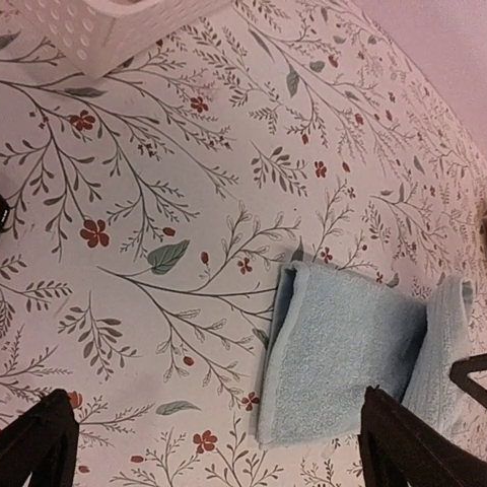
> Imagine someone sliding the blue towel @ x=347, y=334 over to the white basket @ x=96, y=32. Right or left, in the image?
Left.
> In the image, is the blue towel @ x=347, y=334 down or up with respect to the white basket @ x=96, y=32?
Down.
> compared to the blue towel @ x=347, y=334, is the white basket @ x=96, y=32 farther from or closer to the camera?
Closer.
